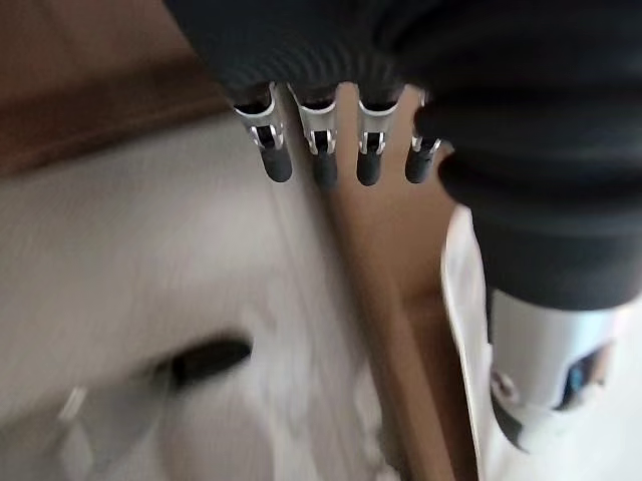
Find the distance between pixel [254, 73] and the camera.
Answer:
It's 0.08 metres away.
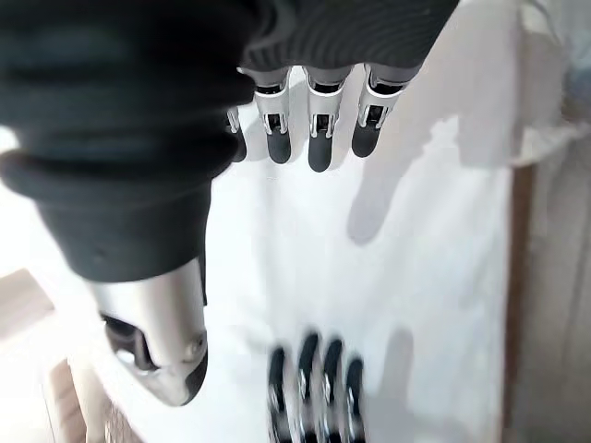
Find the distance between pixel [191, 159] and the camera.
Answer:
It's 0.05 metres away.
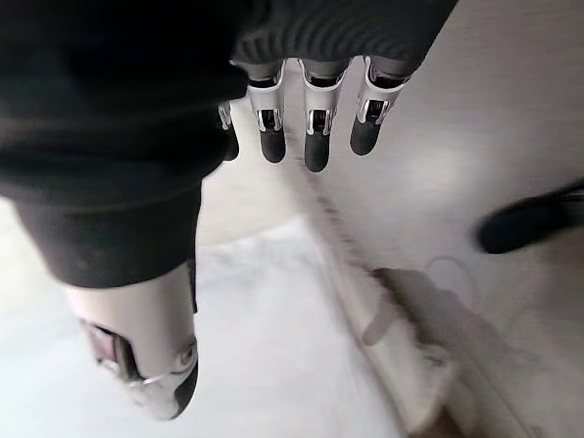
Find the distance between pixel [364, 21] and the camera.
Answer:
It's 0.07 metres away.
